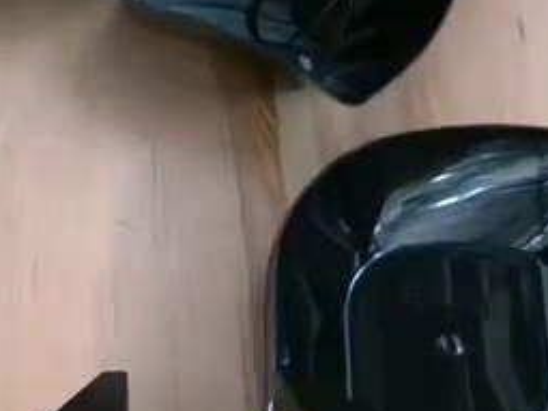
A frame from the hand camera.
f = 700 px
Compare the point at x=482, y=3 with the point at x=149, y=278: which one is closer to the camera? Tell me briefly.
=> Going with the point at x=149, y=278.
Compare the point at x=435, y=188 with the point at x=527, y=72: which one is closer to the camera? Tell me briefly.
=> Going with the point at x=435, y=188.
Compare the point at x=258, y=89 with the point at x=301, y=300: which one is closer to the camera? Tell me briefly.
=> Going with the point at x=301, y=300.
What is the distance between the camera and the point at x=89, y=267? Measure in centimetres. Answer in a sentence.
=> The point at x=89, y=267 sits about 15.5 cm away.
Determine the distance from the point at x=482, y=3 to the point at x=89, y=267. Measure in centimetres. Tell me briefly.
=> approx 12.1 cm
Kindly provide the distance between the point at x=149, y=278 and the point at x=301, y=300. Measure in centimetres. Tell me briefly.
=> About 3.7 cm apart.
